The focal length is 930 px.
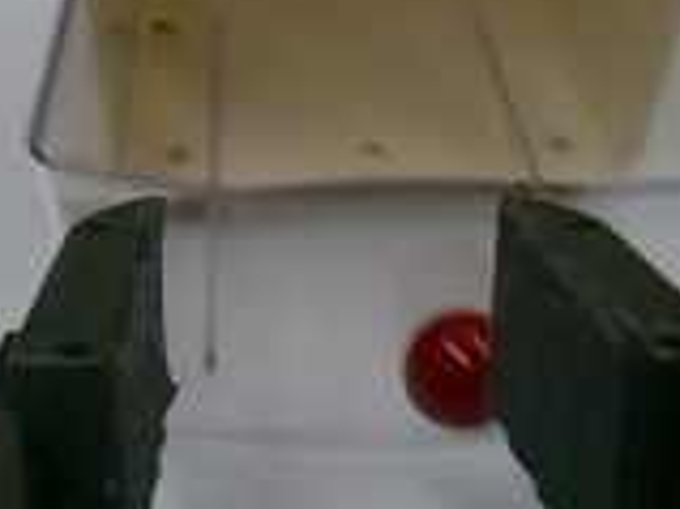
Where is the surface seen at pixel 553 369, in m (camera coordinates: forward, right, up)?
(0.090, 0.020, -0.011)

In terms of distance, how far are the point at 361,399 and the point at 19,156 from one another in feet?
0.411

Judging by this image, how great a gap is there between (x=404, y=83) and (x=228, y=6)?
0.068 m

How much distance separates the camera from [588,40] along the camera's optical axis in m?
0.255

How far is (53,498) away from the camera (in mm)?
73

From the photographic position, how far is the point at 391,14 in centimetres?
29.3

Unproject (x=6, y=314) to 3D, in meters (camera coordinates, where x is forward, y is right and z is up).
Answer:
(0.211, -0.078, -0.014)

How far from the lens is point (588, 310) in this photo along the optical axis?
8.2 cm

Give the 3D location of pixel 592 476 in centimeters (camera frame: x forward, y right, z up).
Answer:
(8.2, 2.1, -1.9)

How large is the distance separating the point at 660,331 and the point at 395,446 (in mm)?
123

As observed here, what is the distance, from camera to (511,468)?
0.194 meters

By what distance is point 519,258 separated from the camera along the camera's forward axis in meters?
0.097

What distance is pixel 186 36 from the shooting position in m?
0.280

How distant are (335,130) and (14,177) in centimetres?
8.8

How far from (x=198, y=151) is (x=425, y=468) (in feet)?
0.335

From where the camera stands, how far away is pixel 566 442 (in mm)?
87

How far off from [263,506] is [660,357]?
124 millimetres

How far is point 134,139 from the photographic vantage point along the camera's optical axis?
24.5 cm
